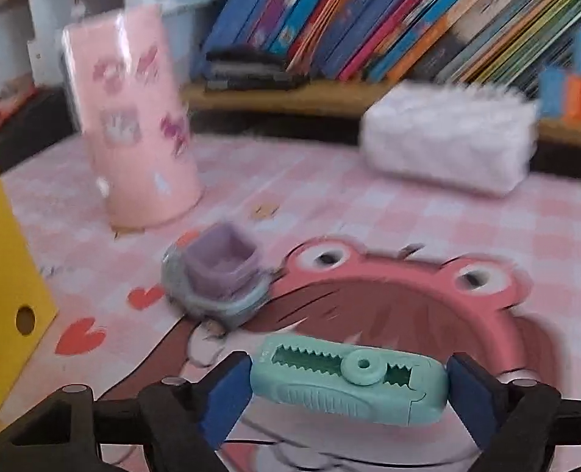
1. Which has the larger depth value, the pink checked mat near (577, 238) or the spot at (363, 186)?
The spot at (363, 186)
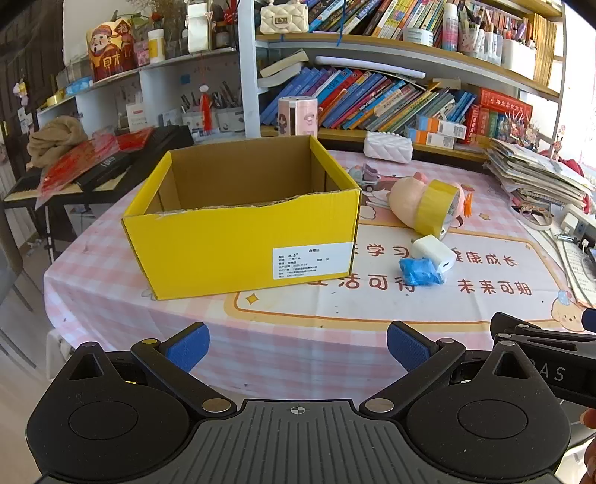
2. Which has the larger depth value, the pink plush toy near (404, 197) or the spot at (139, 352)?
The pink plush toy near (404, 197)
